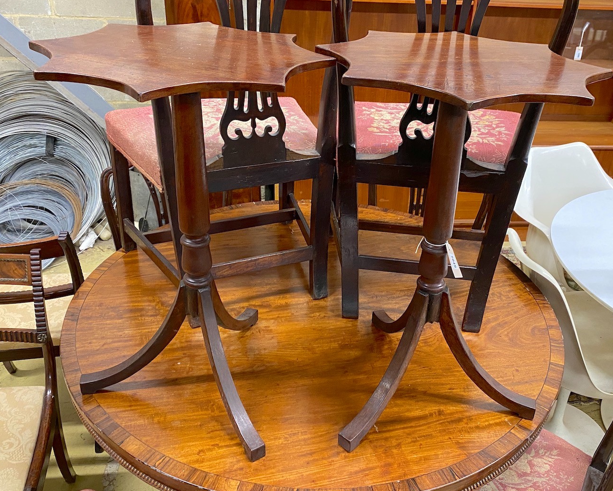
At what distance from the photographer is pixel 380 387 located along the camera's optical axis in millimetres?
992

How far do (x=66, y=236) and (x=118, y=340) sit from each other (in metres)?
0.41

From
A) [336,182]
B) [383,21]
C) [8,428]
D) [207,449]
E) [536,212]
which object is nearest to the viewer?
[207,449]

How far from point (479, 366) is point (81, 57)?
0.89 meters

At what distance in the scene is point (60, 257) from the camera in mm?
2659

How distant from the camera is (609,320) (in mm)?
1651

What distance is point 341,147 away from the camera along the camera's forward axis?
3.92ft

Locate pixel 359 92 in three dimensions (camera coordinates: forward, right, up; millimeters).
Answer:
(2606, 257, 742)

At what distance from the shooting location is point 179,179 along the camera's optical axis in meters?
0.92

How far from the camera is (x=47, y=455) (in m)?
1.22

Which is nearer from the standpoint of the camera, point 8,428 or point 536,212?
point 8,428

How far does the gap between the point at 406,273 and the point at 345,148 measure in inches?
13.2

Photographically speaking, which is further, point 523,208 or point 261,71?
point 523,208

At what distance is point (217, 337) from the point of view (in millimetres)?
1025

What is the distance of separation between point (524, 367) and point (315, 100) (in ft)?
5.71

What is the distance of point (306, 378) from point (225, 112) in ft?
1.87

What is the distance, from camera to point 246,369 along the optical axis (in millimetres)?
1109

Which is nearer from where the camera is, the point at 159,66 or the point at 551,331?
the point at 159,66

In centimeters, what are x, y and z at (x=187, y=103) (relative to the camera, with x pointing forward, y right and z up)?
(84, -19, 22)

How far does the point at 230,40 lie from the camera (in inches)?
43.0

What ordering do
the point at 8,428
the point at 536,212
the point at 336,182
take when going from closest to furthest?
1. the point at 8,428
2. the point at 336,182
3. the point at 536,212

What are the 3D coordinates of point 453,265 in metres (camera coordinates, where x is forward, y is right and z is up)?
(1.00, 0.27, -0.04)

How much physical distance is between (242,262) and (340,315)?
0.27m
